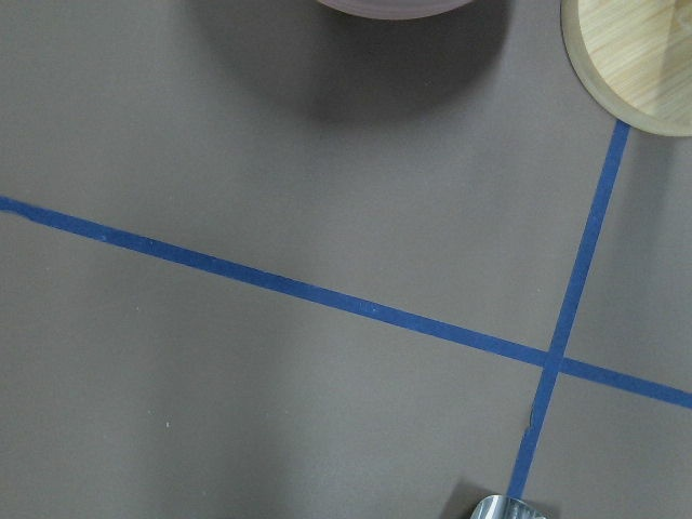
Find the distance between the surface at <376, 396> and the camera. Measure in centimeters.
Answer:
~30.9 cm
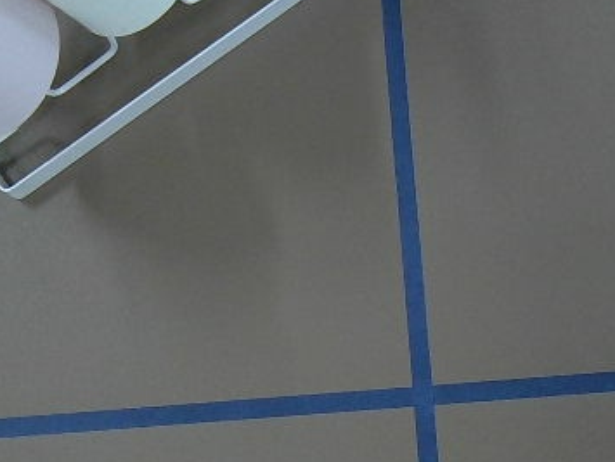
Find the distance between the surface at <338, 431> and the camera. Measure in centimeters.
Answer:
~39.7 cm
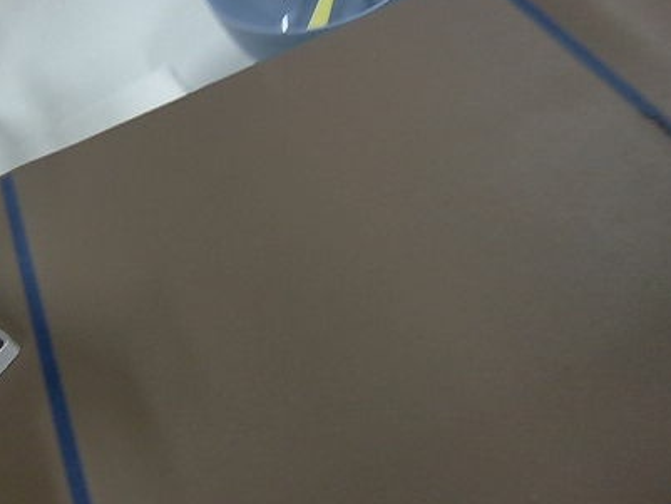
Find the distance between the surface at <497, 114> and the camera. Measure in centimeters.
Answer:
~51.0 cm
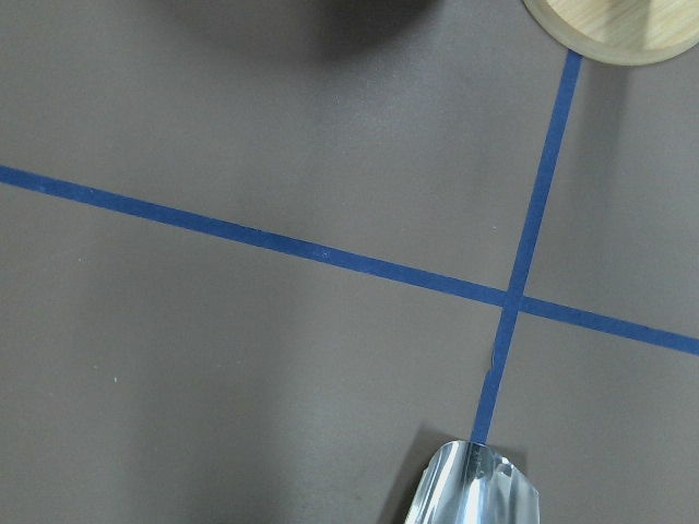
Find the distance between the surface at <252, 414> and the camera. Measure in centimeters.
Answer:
~30.0 cm
